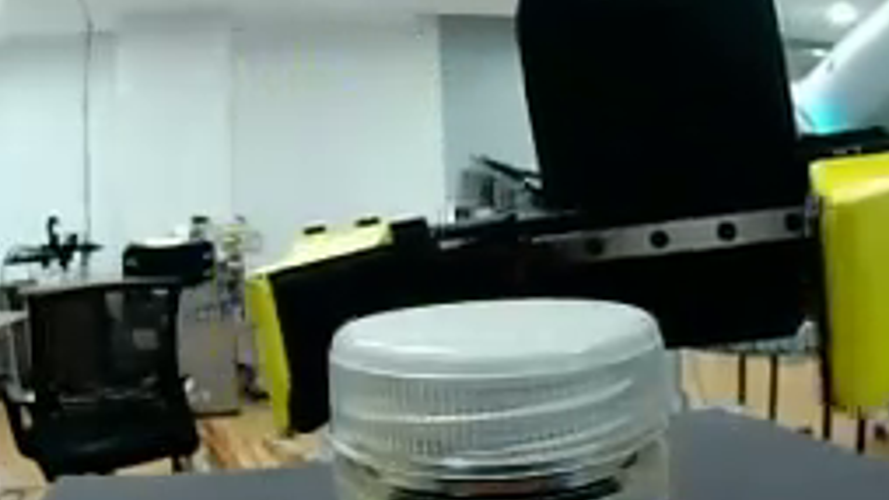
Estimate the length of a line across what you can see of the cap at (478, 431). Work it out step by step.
Actual span ≈ 4.1 cm
Endpoints: (330, 431), (663, 431)
Apparent span = 663 − 330 = 333 px
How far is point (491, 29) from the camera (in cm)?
401.2
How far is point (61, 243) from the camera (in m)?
3.13
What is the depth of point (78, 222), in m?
3.60
